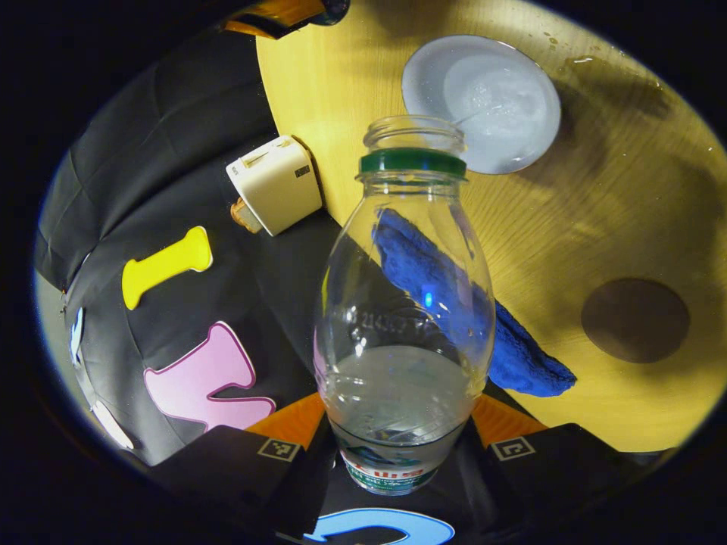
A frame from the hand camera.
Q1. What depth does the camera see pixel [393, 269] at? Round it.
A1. Depth: 0.07 meters.

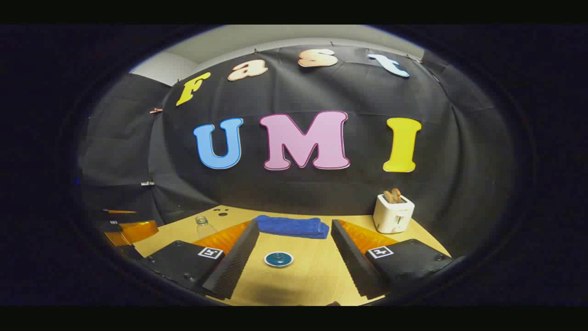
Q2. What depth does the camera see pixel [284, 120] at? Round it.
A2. Depth: 0.59 meters.

